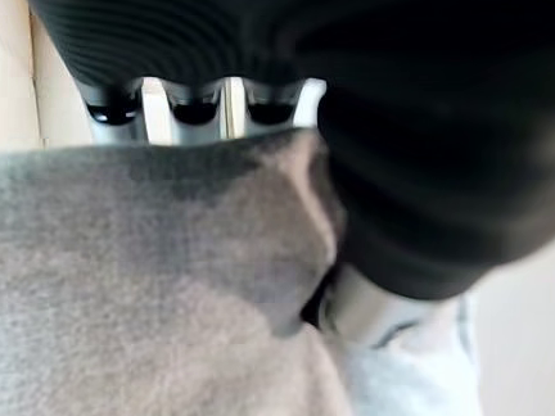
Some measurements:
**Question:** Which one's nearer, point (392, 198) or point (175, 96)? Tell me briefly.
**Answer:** It's point (392, 198).

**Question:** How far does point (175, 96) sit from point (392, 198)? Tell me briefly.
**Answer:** 64 millimeters

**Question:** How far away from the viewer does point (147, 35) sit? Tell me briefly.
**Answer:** Depth: 74 millimeters.

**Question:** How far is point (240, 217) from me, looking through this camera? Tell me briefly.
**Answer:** Estimated at 103 millimeters.

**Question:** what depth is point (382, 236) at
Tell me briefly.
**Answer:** Around 76 millimeters.

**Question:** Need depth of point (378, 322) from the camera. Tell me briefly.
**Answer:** It's about 99 millimeters away.

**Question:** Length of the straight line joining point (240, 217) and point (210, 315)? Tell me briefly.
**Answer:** ~26 millimeters

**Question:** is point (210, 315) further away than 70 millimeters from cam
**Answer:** yes

